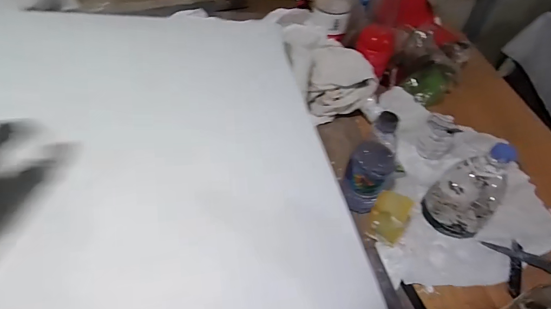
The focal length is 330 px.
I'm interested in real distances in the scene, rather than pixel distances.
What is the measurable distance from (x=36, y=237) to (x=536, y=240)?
0.723 meters

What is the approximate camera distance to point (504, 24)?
4.454ft

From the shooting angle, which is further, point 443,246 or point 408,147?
point 408,147

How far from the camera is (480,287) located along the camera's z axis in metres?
0.487

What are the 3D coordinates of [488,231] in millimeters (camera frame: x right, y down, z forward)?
(396, 143, 600)

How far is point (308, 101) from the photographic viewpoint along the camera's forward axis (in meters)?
0.744

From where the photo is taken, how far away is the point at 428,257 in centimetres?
52.1

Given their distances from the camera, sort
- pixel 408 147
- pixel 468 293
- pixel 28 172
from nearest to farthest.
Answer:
pixel 28 172
pixel 468 293
pixel 408 147

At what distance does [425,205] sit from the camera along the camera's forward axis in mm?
563

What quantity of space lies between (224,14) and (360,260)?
894 mm

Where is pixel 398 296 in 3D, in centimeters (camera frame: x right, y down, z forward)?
(17.4, 20.2, 46.1)

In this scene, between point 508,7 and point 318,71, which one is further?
point 508,7

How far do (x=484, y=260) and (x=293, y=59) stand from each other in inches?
19.23

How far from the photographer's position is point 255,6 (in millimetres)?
1019

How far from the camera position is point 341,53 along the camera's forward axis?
0.724 metres

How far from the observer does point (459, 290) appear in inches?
18.98

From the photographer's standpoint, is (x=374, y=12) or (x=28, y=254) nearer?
(x=28, y=254)

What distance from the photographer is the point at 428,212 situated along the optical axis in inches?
21.91

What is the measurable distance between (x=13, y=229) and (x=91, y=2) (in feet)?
2.792

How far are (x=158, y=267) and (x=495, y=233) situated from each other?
1.890 feet

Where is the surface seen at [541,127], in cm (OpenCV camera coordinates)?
(63.5, -6.5, 77.1)

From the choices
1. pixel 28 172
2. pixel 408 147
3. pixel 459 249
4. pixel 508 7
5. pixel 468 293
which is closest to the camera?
pixel 28 172

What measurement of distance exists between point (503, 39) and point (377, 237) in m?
1.323
